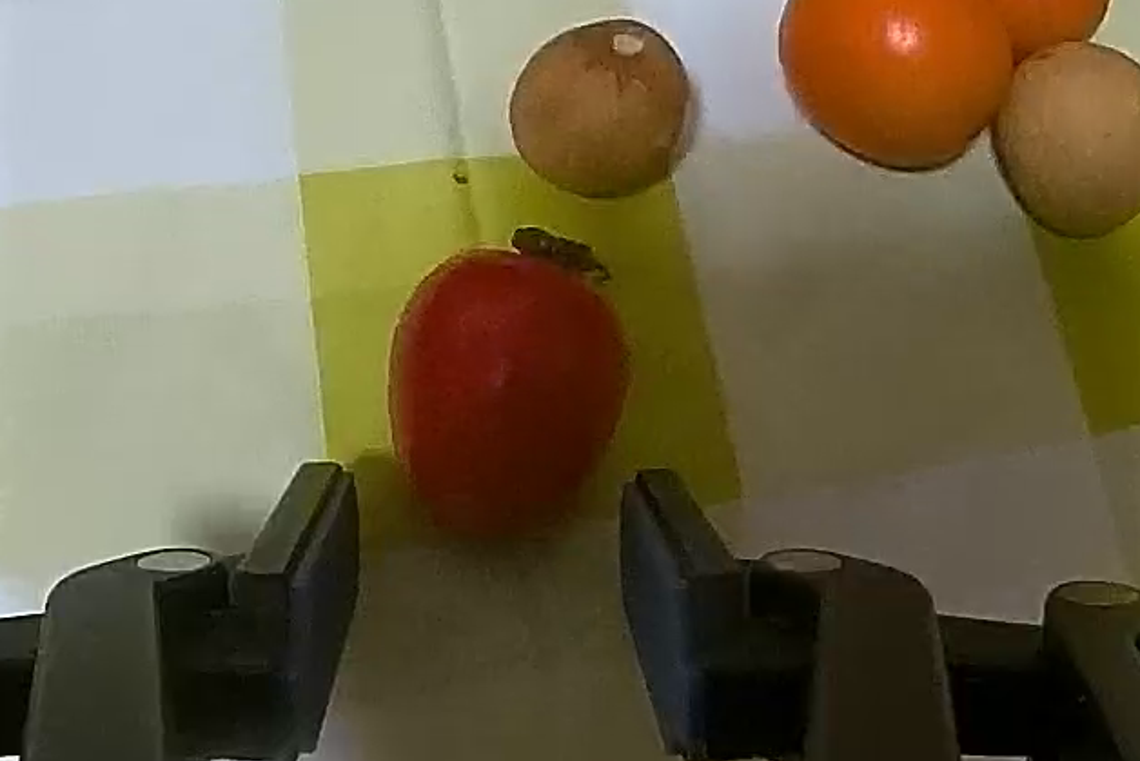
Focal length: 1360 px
- is the tomato located at (507, 389) left or right of the cloth located at (140, 89) in this picture?
a) right b) left
- a
- Is the tomato located at (507, 389) too wide to go between the gripper's fingers at their full opening of 0.05 metres?
a) No b) Yes
- a
- Which direction on screen, down or up, brings the cloth located at (140, 89) to the tomato located at (507, 389)?
a) down b) up
- a
